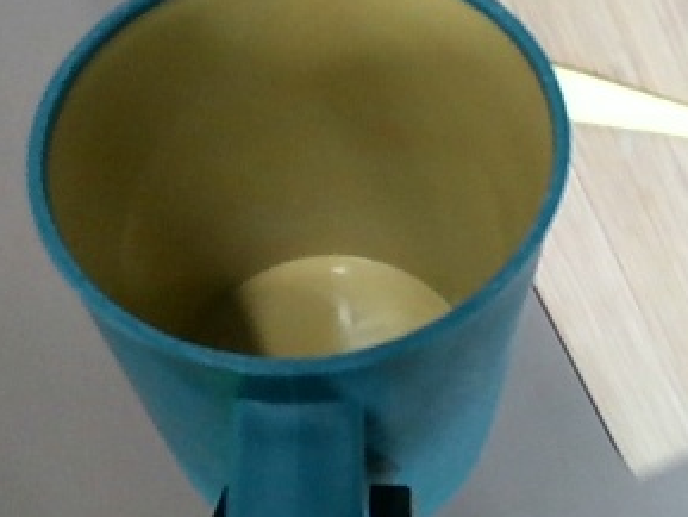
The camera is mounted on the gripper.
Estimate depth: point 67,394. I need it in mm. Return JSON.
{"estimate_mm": 500}
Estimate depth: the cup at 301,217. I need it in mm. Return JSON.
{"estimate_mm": 213}
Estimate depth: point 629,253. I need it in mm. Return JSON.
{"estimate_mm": 451}
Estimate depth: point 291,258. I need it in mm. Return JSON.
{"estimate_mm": 226}
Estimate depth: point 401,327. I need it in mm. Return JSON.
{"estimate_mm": 221}
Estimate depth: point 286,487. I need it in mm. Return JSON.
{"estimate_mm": 122}
